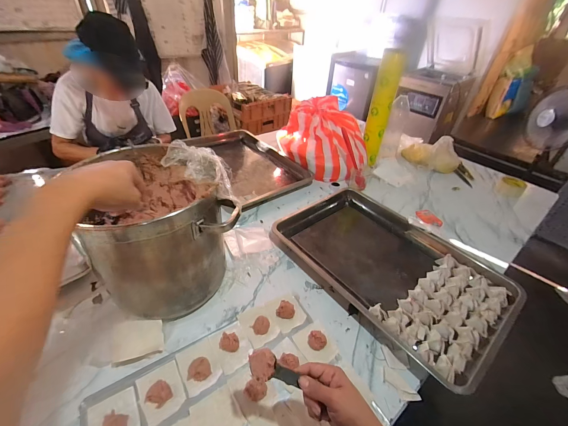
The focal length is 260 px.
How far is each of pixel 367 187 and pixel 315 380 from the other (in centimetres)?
87.1

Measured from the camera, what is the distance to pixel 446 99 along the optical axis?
6.956ft

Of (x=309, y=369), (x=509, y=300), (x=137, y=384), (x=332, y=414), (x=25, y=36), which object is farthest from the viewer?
(x=25, y=36)

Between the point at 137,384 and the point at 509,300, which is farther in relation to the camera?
the point at 509,300

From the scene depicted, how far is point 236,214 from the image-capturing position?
0.526m

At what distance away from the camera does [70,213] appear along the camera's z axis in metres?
0.258

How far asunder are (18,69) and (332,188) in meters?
2.310

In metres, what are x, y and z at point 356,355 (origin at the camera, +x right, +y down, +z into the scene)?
(0.153, 0.300, 0.548)

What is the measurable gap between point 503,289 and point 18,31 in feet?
9.918

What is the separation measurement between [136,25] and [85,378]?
2639 mm

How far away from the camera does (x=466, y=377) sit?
52.3cm

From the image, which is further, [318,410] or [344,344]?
[344,344]

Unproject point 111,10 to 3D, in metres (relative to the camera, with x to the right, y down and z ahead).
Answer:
(-1.323, -1.554, 1.997)

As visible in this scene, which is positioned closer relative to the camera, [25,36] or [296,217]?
[296,217]

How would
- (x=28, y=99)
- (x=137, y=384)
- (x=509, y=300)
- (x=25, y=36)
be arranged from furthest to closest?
1. (x=25, y=36)
2. (x=28, y=99)
3. (x=509, y=300)
4. (x=137, y=384)

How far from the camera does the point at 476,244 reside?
82.4cm

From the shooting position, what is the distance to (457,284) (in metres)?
0.681

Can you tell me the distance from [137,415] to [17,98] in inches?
80.57

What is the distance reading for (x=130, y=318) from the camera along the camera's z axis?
571 millimetres

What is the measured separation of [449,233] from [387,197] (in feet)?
0.859

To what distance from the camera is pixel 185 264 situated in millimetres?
542

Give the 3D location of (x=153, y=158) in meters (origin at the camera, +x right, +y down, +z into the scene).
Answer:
(-0.319, -0.133, 0.637)

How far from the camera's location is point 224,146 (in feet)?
5.109
